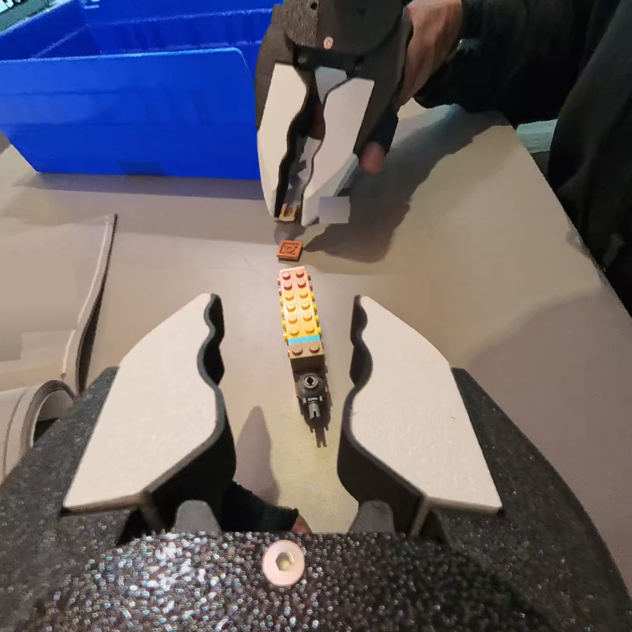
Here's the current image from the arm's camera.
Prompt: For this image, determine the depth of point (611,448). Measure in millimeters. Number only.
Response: 167

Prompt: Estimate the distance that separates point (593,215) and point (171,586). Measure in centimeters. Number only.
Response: 30.7

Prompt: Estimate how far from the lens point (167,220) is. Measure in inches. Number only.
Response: 11.5

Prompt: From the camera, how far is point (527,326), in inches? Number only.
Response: 8.3

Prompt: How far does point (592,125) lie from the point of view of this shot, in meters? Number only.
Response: 0.253

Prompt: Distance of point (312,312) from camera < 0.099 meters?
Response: no

